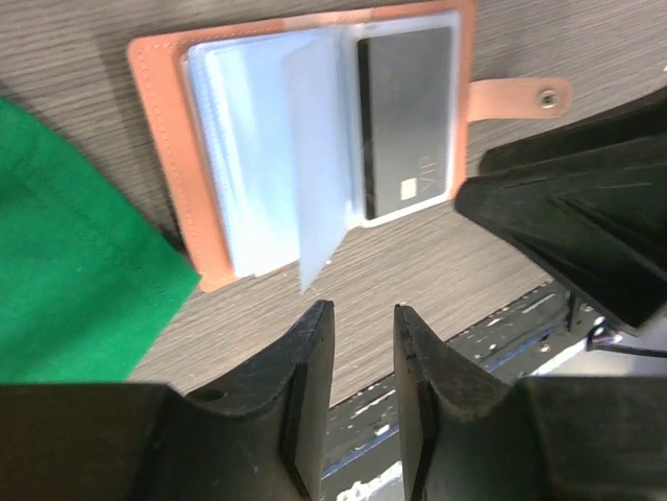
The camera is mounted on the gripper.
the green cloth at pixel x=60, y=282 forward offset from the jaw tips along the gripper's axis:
0.7 inches
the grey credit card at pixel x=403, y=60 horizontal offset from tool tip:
0.7 inches to the right
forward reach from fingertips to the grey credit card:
4.6 inches
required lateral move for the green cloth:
left
